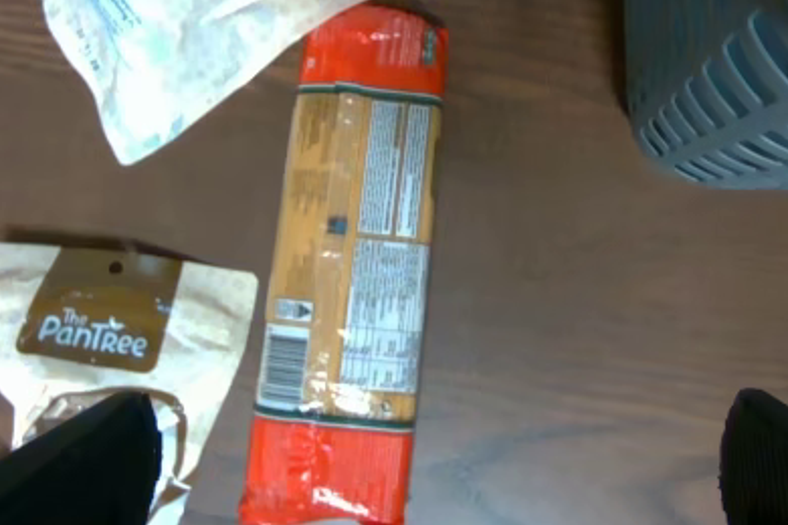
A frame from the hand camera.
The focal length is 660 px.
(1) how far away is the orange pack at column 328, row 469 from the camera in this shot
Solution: around 34.1 cm
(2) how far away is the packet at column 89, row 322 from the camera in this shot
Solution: around 34.8 cm
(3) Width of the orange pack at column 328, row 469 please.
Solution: around 8.3 cm
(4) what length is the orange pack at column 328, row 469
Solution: around 28.0 cm
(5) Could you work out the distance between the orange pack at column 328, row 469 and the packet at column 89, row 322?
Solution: around 14.9 cm
